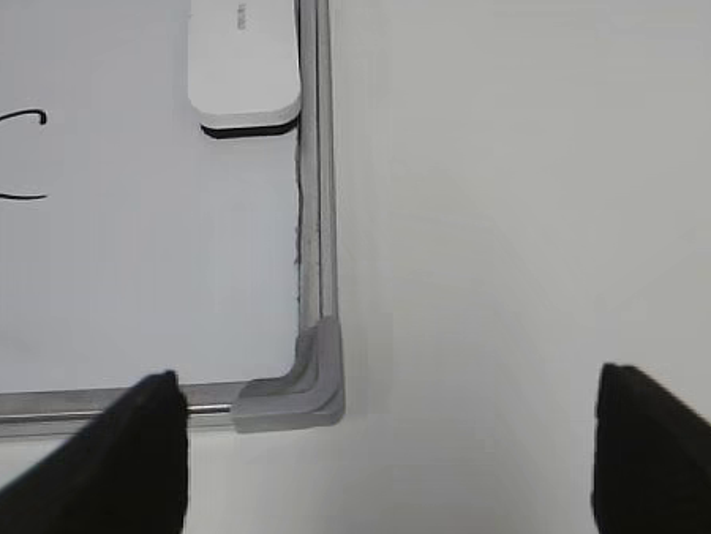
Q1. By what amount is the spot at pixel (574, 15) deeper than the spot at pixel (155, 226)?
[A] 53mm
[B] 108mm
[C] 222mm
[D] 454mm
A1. [B] 108mm

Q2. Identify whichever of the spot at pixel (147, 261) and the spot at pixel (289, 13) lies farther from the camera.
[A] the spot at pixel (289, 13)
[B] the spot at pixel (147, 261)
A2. [A] the spot at pixel (289, 13)

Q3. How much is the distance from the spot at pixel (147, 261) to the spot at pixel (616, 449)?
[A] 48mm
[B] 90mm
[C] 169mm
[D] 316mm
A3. [D] 316mm

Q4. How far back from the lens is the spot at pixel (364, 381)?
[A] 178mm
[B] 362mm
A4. [B] 362mm

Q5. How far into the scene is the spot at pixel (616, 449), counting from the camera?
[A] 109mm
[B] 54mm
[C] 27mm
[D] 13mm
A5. [A] 109mm

